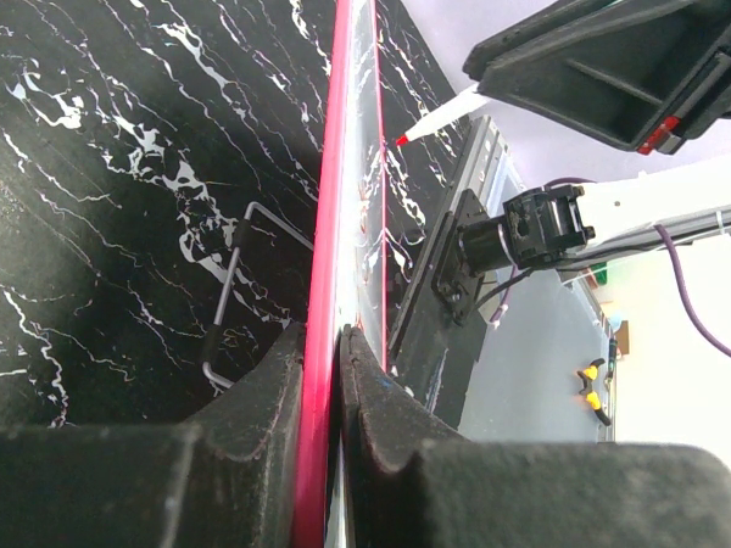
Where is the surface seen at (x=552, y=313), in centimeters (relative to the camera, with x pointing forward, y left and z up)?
(88.5, -30.4, -6.5)

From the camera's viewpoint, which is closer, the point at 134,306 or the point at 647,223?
the point at 134,306

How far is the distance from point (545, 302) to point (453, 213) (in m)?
0.294

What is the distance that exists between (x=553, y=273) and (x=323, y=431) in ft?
2.968

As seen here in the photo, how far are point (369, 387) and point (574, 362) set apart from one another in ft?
2.967

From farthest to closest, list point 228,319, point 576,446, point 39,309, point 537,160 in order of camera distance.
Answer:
point 537,160, point 228,319, point 39,309, point 576,446

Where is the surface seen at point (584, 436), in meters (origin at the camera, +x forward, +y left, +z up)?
(0.871, -0.351, -0.263)

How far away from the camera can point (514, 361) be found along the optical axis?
72.5cm

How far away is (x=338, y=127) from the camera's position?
0.520 ft

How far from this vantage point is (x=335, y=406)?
111 mm

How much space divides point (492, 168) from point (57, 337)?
679 millimetres

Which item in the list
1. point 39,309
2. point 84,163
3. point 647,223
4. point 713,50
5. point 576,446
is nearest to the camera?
point 576,446

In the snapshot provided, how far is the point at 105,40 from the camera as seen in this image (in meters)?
0.337

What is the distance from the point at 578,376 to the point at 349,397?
912mm

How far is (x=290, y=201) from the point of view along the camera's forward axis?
446 mm

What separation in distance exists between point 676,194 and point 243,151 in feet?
1.380

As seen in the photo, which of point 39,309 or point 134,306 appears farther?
point 134,306

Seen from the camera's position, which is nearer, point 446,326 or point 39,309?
point 39,309

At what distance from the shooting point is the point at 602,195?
558 mm

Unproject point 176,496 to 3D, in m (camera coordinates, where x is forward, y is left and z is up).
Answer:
(0.031, 0.011, -0.013)

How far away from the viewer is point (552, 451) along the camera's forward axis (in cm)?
3.4

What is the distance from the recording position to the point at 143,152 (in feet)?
1.120

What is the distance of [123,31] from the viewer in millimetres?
351
